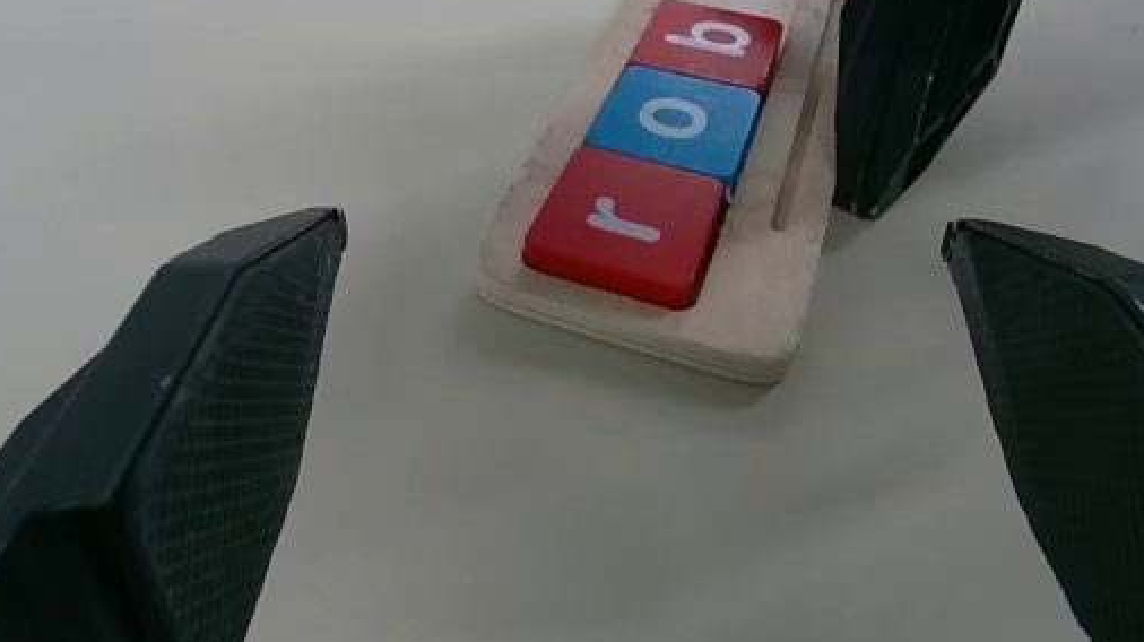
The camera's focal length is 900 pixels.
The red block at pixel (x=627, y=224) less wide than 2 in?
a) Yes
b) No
a

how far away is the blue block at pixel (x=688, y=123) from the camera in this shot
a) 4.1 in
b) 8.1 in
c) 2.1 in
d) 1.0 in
b

